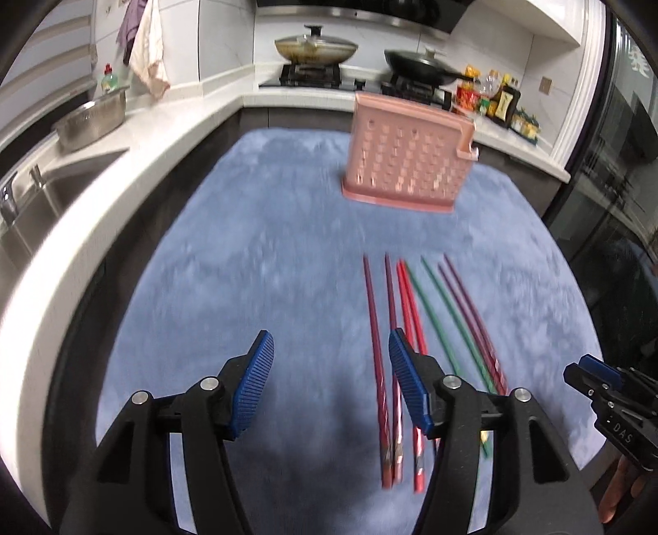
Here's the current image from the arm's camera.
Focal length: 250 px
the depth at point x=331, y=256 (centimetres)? around 28.7 centimetres
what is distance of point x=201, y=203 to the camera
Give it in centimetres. around 32.8 centimetres
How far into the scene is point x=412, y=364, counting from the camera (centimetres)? around 8.9 centimetres
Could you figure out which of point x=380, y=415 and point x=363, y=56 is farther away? point x=363, y=56
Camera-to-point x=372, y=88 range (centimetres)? around 72.2 centimetres
